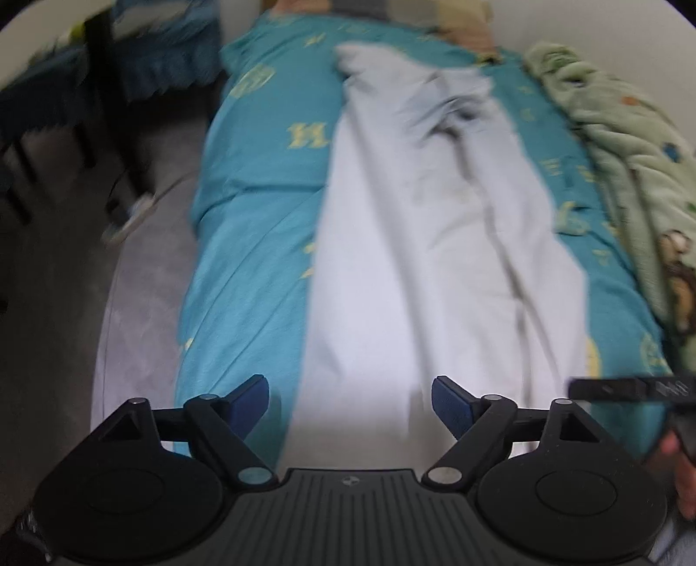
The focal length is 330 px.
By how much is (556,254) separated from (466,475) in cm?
33.2

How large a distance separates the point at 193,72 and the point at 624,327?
47.96 inches

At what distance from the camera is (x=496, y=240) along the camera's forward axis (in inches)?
12.62

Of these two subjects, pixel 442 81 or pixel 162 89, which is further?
pixel 162 89

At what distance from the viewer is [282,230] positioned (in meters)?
0.30

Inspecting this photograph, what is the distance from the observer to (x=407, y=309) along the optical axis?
26.6 cm

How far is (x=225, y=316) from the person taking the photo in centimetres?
26.1

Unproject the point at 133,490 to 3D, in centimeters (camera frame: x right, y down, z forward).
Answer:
(-4.4, 3.8, 4.6)

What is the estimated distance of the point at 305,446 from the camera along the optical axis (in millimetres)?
215

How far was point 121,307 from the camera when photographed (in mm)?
651

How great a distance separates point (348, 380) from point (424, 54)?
0.79m

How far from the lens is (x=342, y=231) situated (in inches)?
11.52

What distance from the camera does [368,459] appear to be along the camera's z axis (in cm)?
21.2

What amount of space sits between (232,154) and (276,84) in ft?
0.62

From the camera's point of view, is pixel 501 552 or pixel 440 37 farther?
pixel 440 37

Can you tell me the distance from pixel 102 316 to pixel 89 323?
44 mm

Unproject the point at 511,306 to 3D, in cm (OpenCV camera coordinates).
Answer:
(15.2, 0.4, 28.6)

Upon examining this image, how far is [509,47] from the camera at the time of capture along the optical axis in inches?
40.14

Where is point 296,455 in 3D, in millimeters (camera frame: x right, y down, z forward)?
(-40, 108, 211)

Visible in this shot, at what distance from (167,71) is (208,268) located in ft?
2.86

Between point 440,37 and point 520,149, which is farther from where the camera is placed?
point 440,37

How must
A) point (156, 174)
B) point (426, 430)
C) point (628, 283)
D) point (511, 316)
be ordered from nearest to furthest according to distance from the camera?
point (426, 430) < point (511, 316) < point (628, 283) < point (156, 174)

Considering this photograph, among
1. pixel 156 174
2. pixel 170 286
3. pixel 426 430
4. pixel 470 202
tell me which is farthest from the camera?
pixel 156 174
